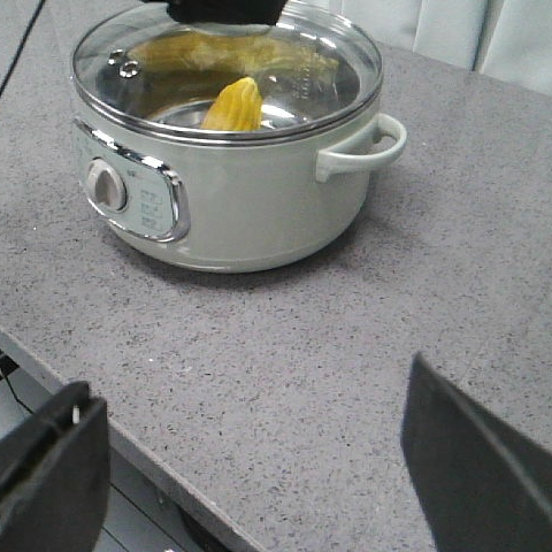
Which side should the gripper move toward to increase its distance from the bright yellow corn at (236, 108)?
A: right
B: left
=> A
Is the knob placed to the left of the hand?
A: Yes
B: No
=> A
